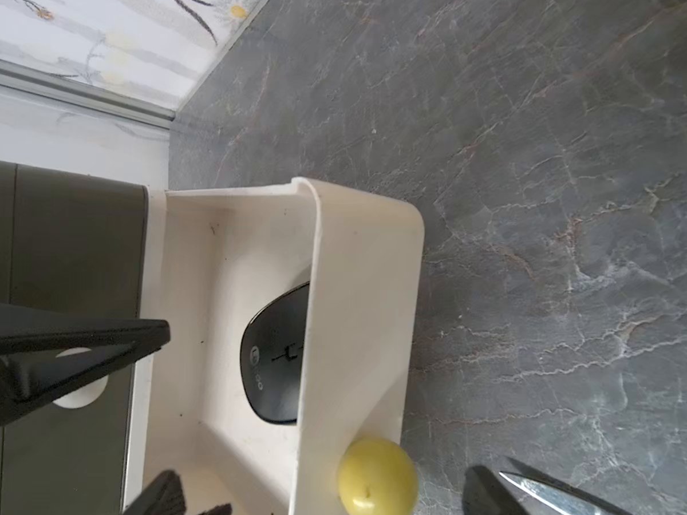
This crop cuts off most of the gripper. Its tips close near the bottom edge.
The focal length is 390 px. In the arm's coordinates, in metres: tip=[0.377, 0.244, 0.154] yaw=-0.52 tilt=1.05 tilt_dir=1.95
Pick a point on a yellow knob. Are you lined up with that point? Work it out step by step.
Yellow knob: at (377, 491)
Going straight down, the gripper lands at: (566, 416)
Gap right in the picture ≈ -0.016 m
Gap up in the picture ≈ -0.013 m
Picture right, in the arm's axes = (cos(yaw), sin(yaw)) = (cos(-0.52), sin(-0.52)) = (0.868, -0.497)
Picture up, in the arm's axes = (-sin(yaw), cos(yaw)) = (0.497, 0.868)
Move = gap right × picture right + gap up × picture up = -0.016 × (0.868, -0.497) + (-0.013) × (0.497, 0.868) = (-0.020, -0.003) m
New position = tip + move = (0.377, 0.244) + (-0.020, -0.003) = (0.357, 0.241) m
Distance to move = √((-0.020)² + (-0.003)²) = 0.02022 m
Lined up (within 0.02 m)? 0.02022 ≥ 0.02, so no
